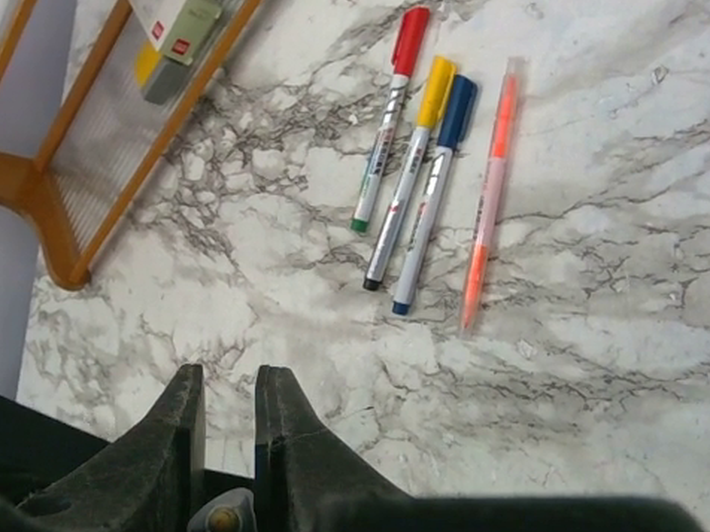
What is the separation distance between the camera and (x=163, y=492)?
0.075m

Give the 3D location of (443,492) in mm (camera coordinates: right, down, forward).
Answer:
(49, 129, 370)

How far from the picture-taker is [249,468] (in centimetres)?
46.8

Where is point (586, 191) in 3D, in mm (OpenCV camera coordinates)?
(114, -37, 342)

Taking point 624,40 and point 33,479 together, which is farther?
point 624,40

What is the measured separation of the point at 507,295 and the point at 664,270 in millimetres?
76

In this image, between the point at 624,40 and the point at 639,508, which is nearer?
the point at 639,508

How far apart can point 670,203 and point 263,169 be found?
0.923ft

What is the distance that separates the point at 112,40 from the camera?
63.8cm

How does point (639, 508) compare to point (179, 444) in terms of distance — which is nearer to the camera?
point (639, 508)

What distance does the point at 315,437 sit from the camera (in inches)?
3.78

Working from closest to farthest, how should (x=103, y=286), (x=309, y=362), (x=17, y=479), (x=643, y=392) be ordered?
1. (x=17, y=479)
2. (x=643, y=392)
3. (x=309, y=362)
4. (x=103, y=286)

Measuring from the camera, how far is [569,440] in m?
0.332

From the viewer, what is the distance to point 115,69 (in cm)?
63.6

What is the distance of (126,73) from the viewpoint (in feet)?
2.038

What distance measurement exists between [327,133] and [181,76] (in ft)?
0.578

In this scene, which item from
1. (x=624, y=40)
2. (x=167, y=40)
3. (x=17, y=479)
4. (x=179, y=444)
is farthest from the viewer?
(x=167, y=40)

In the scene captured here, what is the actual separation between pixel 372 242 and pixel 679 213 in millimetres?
173

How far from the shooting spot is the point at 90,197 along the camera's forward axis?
644 millimetres

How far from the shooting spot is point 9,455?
124 millimetres

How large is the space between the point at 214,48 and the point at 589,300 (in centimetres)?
36.6

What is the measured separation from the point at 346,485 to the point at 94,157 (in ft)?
2.122

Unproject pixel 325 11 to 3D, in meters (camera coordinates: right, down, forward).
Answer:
(-0.022, -0.182, 0.472)
